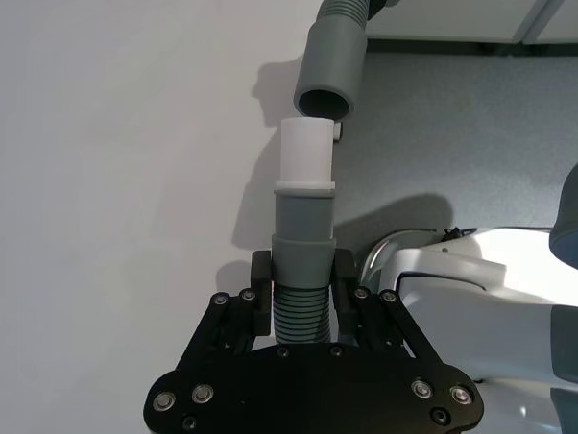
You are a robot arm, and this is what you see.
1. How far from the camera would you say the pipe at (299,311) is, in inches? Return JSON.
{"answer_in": 6.8}
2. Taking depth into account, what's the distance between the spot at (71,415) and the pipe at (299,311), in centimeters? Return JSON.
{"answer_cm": 16.9}
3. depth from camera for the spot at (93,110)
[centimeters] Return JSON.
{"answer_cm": 30.6}
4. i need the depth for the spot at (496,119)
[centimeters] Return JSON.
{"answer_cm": 108.9}
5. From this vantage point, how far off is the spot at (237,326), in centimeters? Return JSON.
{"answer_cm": 14.6}
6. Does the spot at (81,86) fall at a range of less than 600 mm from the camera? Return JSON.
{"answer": true}
